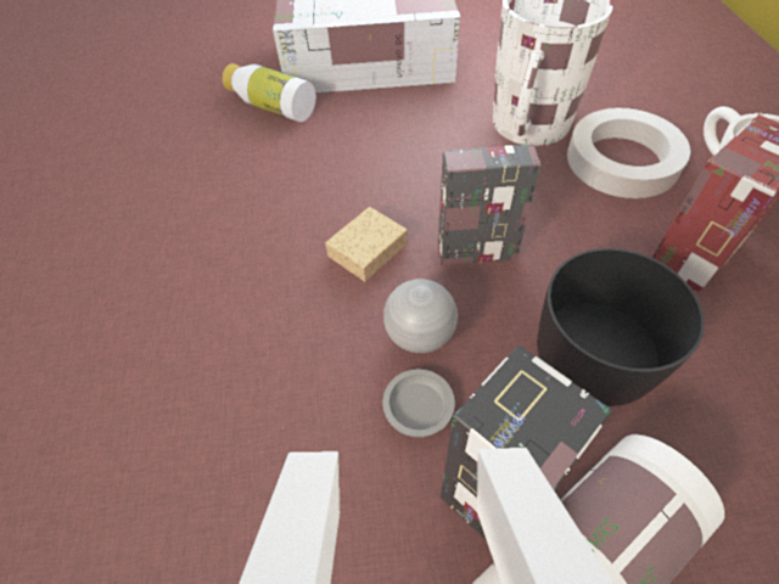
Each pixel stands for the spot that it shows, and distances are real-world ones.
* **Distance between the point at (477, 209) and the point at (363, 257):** 0.11 metres
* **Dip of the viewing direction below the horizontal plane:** 54 deg
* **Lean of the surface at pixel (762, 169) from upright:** 90 deg
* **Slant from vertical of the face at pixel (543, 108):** 4 deg
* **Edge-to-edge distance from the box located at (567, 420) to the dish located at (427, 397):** 0.03 metres
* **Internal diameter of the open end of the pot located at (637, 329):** 0.10 metres
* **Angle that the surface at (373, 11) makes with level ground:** 0 deg
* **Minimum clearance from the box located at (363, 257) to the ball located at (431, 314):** 0.04 metres
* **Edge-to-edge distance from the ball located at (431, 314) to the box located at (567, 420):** 0.07 metres
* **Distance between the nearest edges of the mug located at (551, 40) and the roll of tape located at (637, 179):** 0.01 metres
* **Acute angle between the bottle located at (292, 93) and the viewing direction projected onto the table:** 56 deg
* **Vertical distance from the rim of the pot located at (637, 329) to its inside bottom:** 0.06 metres
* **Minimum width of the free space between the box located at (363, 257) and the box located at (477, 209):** 0.03 metres
